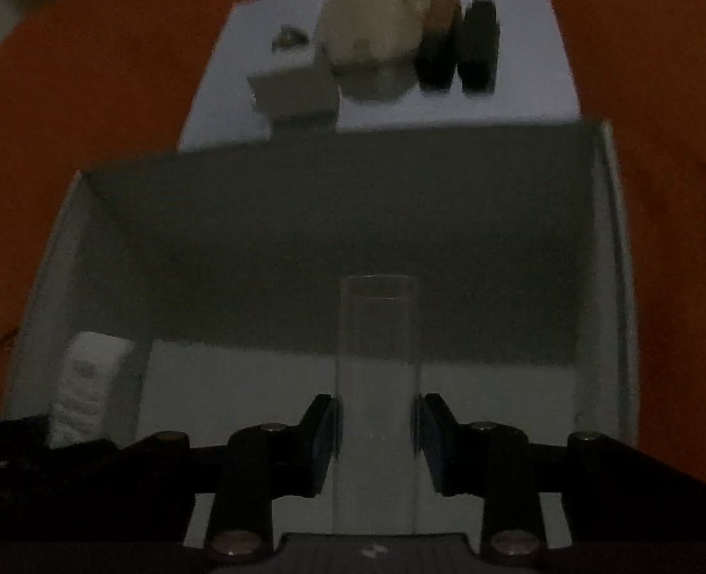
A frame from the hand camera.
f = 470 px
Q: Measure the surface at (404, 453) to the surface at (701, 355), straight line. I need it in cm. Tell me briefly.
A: The Euclidean distance from the surface at (404, 453) to the surface at (701, 355) measures 25.2cm.
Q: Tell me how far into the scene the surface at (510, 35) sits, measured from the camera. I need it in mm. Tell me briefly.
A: The surface at (510, 35) lies at roughly 359mm from the camera.
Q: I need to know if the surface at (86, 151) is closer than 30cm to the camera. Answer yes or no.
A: no
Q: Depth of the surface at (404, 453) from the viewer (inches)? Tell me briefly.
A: The range from the camera to the surface at (404, 453) is 4.9in.
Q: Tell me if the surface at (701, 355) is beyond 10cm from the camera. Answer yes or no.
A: yes
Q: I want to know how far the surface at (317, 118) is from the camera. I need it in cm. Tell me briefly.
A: Along the camera's viewing axis, the surface at (317, 118) is 37.3cm out.
